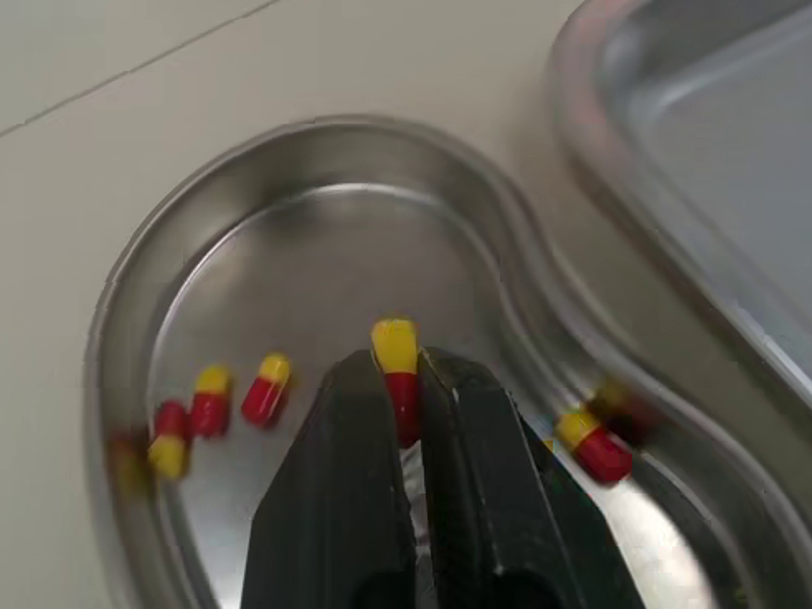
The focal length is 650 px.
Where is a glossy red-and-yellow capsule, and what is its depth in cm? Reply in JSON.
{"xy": [263, 403], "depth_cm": 15.6}
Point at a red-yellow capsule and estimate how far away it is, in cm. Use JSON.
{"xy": [590, 441], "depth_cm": 13.9}
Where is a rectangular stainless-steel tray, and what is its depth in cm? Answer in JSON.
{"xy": [713, 76], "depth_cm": 18.9}
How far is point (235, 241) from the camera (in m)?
0.182
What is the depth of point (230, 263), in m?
0.181
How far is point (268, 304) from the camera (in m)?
0.177
